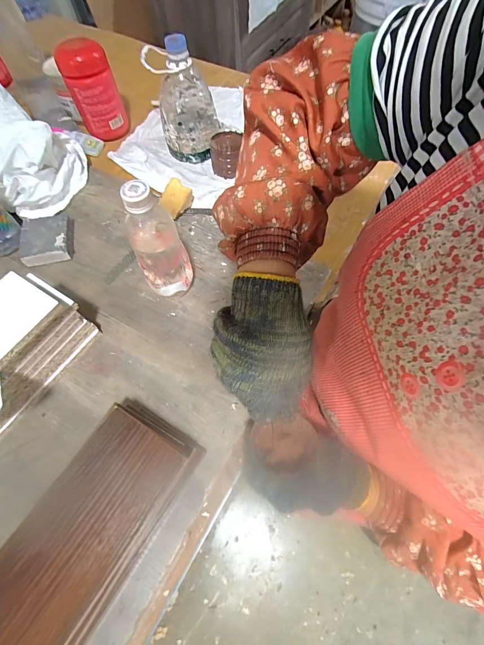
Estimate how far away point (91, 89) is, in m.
0.537
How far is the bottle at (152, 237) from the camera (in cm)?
38.4
